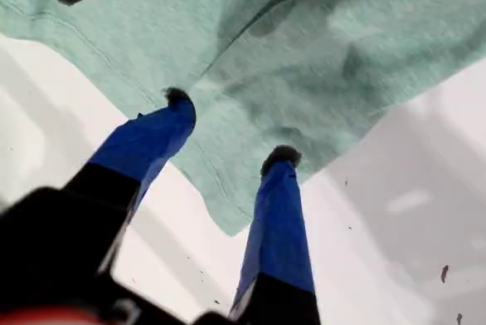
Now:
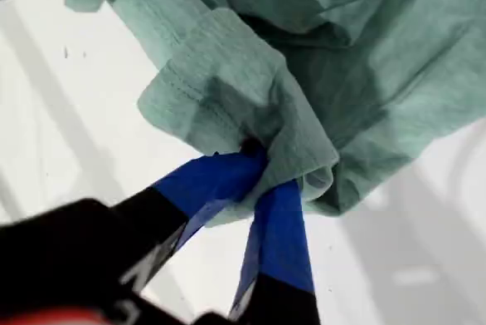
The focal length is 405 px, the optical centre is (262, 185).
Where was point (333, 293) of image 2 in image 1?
[352, 227]
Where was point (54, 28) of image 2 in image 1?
out of view
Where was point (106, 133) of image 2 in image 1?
[63, 86]
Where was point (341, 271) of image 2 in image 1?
[357, 200]
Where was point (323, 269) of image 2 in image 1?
[336, 202]
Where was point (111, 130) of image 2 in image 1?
[67, 81]
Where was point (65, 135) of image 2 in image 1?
[21, 98]
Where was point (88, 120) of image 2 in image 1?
[40, 75]
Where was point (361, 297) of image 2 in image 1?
[384, 226]
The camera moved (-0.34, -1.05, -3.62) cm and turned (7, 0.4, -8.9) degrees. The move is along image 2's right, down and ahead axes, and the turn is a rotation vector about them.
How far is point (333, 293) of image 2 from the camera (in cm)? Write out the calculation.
Match in image 1: (352, 227)
Lens distortion: small
With the camera's turn undone = (352, 227) rotated by (-7, -0.4, 8.9) degrees = (339, 291)
Shift in x = 339 − 333 = 6 px, too small to triangulate
Estimated depth ≈ 24.3 cm
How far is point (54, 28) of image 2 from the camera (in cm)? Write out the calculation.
Match in image 1: out of view, so can't triangulate
Estimated depth ≈ 28.4 cm
